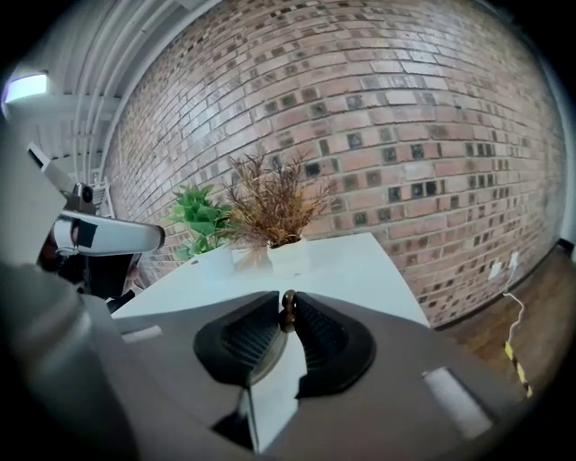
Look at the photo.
From where the picture was taken, the point at [292, 107] is about thirty-four centimetres away.
From the viewpoint of this photo, the point at [332, 271] is twenty-eight centimetres away.
The point at [204, 193] has a depth from the camera of thirty-six centimetres.
The camera sees the point at [264, 111] at a depth of thirty-six centimetres.
The camera sees the point at [206, 284] at a depth of thirty-five centimetres.
Out of the point at [246, 276] and the point at [284, 209], closest to the camera is the point at [284, 209].
In the real scene, the point at [284, 209] and the point at [264, 111] are separated by thirty-eight centimetres, point to point.
Measured in 3D, the distance from the point at [206, 284] to the point at [204, 193] is twenty-seven centimetres.
